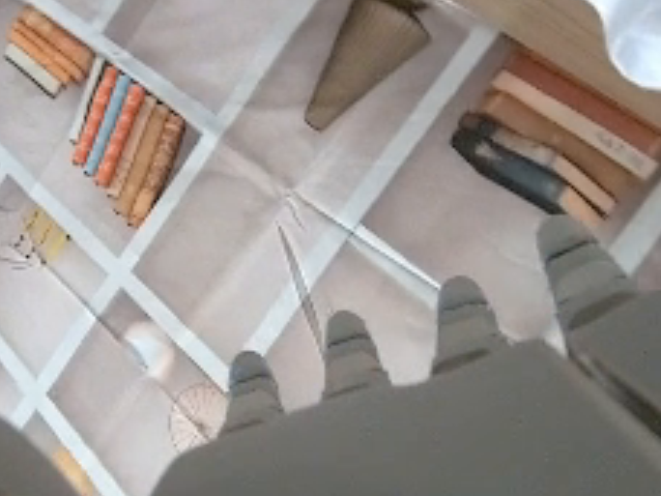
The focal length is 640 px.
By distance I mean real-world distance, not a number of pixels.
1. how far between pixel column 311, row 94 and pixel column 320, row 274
14.4 cm.
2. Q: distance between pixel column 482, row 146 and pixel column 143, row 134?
30.5 cm.
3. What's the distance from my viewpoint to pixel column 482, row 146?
51.8 cm.
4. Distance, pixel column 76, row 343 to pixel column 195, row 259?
14.1 cm.
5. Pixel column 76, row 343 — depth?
57.4 cm.
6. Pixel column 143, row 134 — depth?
59.5 cm.
